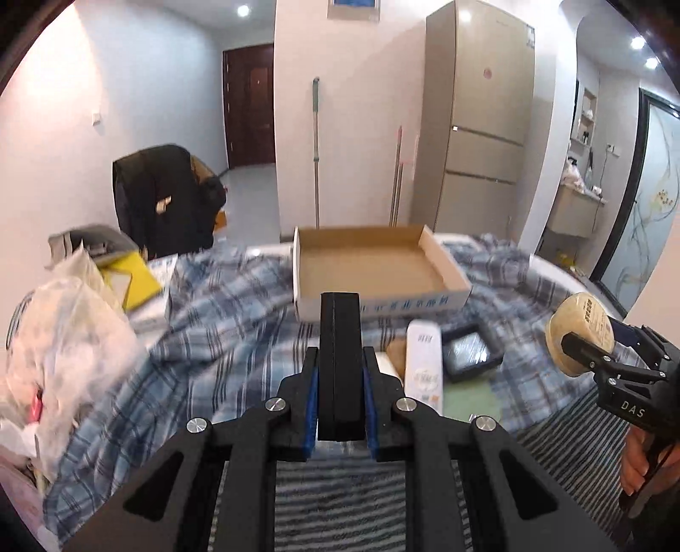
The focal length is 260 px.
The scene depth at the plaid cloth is 0.310 metres.
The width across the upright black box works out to 0.019 metres.
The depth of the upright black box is 0.109 metres.
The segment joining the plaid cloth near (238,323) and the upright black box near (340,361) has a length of 0.238 metres.
